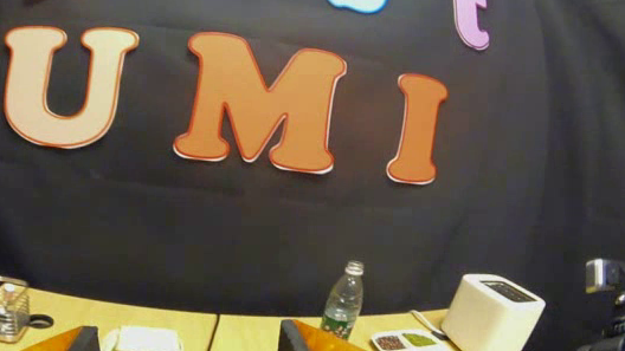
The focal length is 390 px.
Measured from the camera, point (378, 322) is 86 cm away.
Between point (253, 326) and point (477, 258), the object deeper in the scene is point (477, 258).
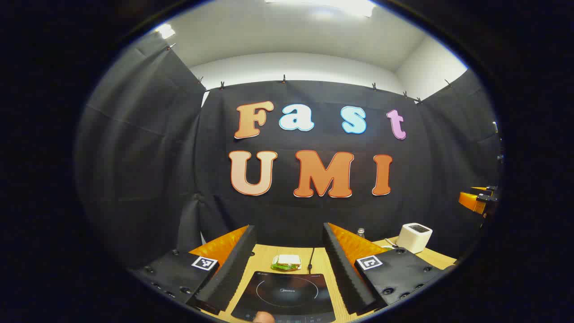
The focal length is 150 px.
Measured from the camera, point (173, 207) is 62 cm away.
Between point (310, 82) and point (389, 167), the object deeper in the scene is point (310, 82).
